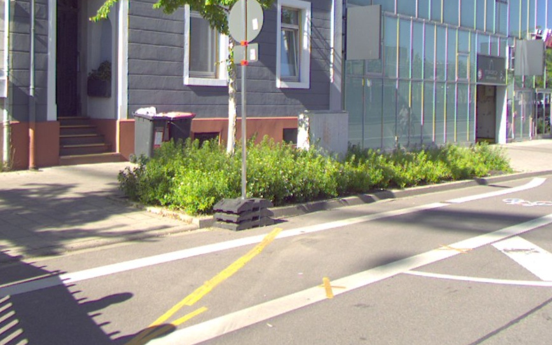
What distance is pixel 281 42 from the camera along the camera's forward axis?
16690 mm

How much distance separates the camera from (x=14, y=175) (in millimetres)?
10129

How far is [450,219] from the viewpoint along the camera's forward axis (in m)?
9.43

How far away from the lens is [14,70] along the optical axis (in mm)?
10737

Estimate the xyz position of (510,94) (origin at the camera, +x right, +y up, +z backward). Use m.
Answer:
(10.17, 3.37, -29.85)

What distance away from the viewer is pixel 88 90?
43.7 feet

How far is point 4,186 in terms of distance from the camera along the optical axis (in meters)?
9.21

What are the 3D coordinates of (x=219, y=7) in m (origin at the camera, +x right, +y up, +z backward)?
(-0.91, 2.55, -10.00)

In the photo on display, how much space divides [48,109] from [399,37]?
13.8 metres

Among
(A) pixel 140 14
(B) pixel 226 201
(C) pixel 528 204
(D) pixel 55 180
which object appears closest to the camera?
(B) pixel 226 201

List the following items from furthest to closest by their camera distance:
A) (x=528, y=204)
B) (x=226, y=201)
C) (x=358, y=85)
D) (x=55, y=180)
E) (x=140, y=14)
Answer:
1. (x=358, y=85)
2. (x=140, y=14)
3. (x=528, y=204)
4. (x=55, y=180)
5. (x=226, y=201)

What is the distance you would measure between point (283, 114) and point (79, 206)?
931 centimetres

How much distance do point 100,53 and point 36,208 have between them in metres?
6.17

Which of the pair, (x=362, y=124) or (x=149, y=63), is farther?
(x=362, y=124)

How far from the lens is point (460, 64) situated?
84.0 ft

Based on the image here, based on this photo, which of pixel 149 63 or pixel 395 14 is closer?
pixel 149 63

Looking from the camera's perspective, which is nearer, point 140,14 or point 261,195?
point 261,195

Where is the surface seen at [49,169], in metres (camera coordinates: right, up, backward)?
(-4.06, 0.01, -10.97)

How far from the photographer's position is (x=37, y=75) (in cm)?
1110

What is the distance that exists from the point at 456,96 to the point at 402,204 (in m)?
15.8

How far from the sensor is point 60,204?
8338 millimetres

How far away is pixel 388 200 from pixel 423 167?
2.52 m

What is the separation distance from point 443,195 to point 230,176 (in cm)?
511
